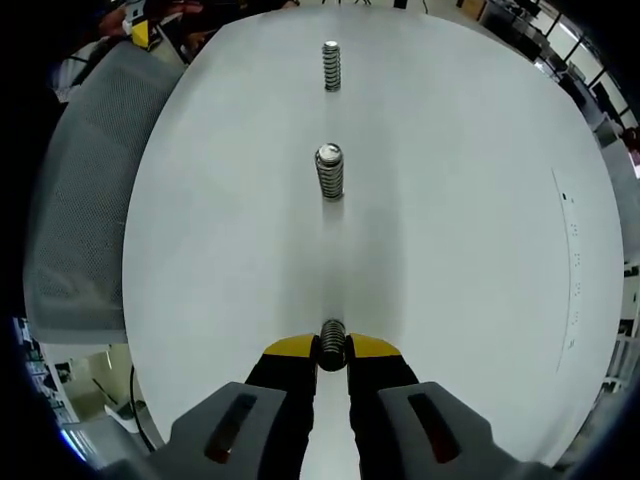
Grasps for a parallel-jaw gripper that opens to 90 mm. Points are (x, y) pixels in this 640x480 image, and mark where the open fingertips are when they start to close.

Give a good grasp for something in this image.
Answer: [[296, 212], [356, 147]]

